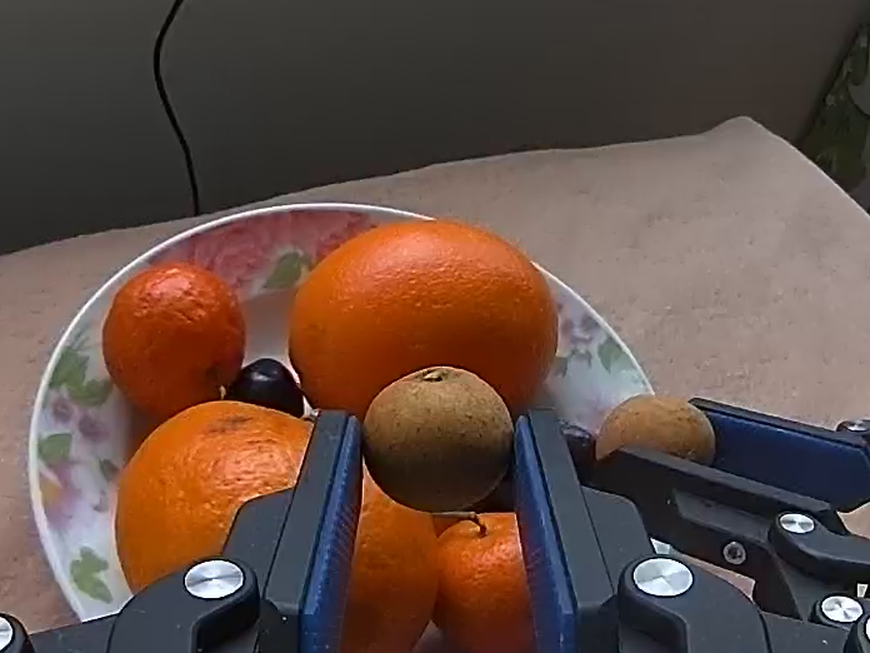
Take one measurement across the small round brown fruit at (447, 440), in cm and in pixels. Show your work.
Real span ≈ 2.3 cm
Endpoints: (364, 440), (513, 440)
Span in pixels = 513 - 364 = 149 px
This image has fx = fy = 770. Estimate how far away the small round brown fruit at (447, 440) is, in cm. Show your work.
Distance from the camera = focal length · real span / span in pixels = 770 · 2.3 / 149 = 11.9 cm
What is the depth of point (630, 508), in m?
0.09
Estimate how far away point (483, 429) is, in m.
0.12
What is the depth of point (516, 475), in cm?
11.4
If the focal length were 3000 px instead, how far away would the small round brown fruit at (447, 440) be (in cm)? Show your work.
Distance from the camera = focal length · real span / span in pixels = 3000 · 2.3 / 149 = 46.3 cm
